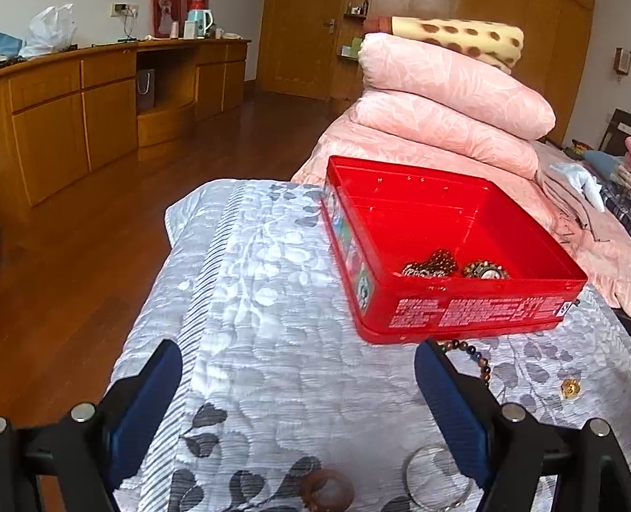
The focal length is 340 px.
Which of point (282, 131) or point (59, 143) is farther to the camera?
point (282, 131)

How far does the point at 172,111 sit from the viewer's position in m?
1.74

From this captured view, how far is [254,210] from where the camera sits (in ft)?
1.28

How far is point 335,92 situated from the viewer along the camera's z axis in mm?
3582

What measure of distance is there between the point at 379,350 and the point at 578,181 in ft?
3.95

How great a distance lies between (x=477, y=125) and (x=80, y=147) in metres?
1.59

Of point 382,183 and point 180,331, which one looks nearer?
point 180,331

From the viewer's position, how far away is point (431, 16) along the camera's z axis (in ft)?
8.39

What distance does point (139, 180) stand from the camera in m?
1.45

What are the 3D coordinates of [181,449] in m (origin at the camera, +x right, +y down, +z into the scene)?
(-0.076, 0.112, 0.161)

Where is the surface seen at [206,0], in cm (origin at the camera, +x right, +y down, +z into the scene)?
(-93.5, -227.4, 226.0)

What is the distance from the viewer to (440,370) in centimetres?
9.2

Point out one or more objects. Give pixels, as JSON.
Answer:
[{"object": "brown ring", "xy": [327, 492]}]

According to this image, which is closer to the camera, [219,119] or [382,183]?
[382,183]

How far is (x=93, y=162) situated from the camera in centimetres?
132.7

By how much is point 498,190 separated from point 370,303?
309mm

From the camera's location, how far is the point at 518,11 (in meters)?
2.24

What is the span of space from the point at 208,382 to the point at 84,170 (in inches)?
61.18
